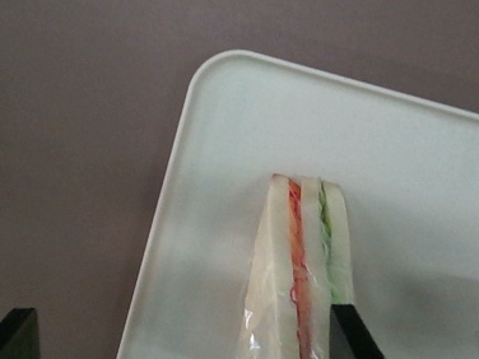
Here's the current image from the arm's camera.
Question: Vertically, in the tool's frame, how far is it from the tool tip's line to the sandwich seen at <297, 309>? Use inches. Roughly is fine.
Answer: 2 down

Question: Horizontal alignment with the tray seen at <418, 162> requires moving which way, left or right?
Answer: right

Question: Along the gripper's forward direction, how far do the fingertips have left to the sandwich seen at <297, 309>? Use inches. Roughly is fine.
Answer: 3

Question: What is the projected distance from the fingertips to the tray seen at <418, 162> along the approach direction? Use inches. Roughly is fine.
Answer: 6

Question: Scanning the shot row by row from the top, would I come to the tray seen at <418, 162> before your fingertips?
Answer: Yes.

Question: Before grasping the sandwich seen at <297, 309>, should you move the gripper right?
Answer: Yes.

